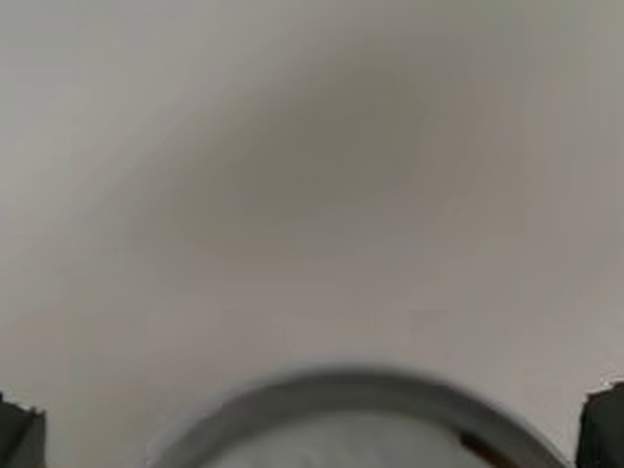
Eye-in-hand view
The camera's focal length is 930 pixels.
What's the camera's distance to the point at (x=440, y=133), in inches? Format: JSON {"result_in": 11.2}
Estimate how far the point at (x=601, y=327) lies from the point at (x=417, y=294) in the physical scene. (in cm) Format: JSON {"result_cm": 5.4}
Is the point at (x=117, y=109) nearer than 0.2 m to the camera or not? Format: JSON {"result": false}
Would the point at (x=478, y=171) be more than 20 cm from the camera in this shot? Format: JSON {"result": true}
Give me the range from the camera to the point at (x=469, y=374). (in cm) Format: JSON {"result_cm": 25.0}
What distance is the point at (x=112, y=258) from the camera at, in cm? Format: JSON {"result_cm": 26.1}
